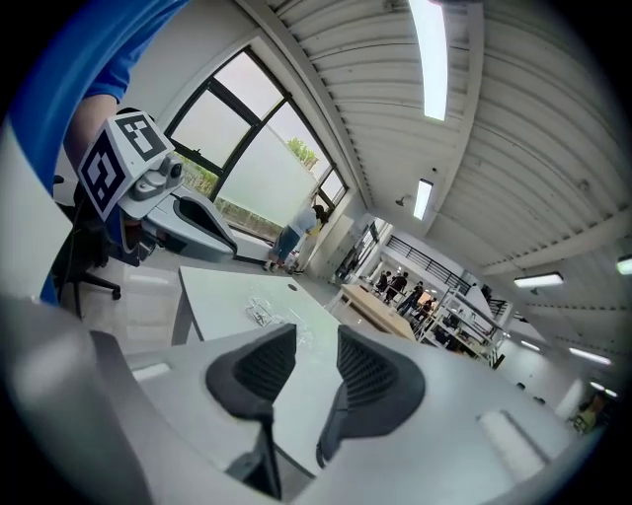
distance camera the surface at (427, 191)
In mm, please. 1810 millimeters
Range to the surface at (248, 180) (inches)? 79.8 inches
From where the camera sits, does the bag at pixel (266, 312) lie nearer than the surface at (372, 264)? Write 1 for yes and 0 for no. 1
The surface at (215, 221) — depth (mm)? 171 millimeters
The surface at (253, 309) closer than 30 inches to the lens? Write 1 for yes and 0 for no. 1
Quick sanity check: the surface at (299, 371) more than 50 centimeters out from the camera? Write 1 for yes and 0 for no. 0
